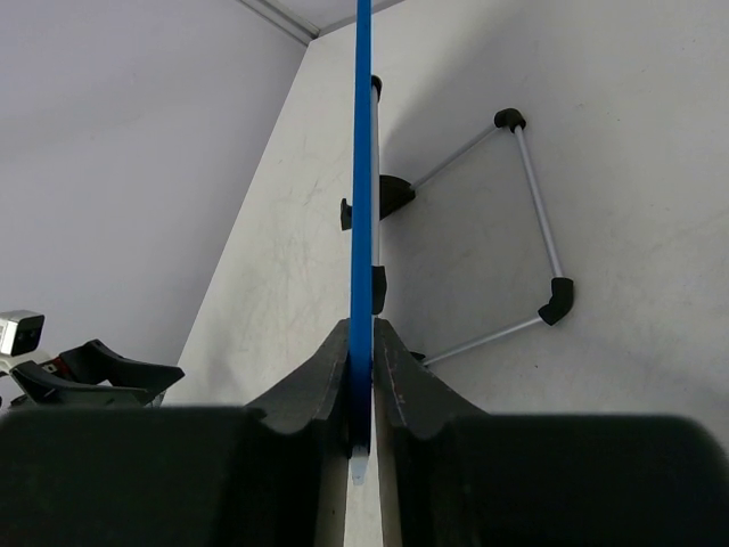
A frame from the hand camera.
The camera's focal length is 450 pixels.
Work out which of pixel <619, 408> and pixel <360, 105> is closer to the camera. Pixel <360, 105>
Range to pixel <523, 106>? 29.9 centimetres
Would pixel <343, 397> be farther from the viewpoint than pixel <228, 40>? No
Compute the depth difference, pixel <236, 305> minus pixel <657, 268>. 44.0 centimetres
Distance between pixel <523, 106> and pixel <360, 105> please 19.3 centimetres
